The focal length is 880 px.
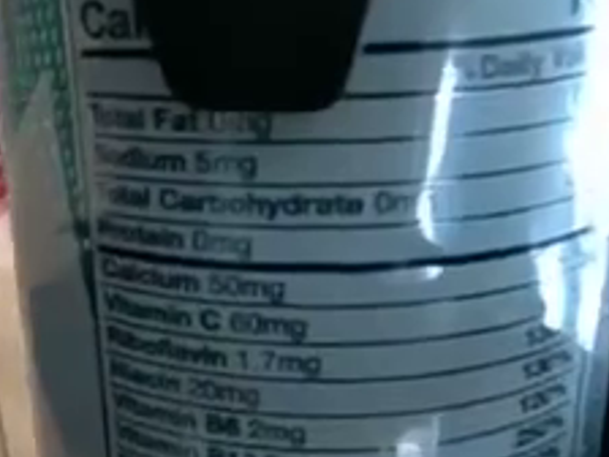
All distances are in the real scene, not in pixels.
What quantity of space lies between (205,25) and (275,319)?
23 millimetres

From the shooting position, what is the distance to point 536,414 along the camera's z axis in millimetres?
79

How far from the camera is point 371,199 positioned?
6.7 centimetres

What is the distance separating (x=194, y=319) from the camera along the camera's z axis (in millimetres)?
70

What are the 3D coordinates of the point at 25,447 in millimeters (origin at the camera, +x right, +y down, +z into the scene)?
(-93, 74, 285)

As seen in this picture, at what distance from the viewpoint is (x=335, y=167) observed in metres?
0.065

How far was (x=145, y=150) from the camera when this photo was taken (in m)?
0.066

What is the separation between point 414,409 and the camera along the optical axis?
0.073 metres

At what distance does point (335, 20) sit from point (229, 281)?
0.021m

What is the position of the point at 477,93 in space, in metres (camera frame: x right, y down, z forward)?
(0.012, -0.010, 0.065)

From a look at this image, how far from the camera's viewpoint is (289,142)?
6.4cm

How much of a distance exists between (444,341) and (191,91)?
2.8 cm

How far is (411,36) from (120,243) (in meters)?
0.027

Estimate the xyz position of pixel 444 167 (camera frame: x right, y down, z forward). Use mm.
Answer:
(10, -5, 67)

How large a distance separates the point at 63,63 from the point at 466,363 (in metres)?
0.039

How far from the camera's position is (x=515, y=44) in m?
0.065

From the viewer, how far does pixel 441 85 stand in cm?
6.4
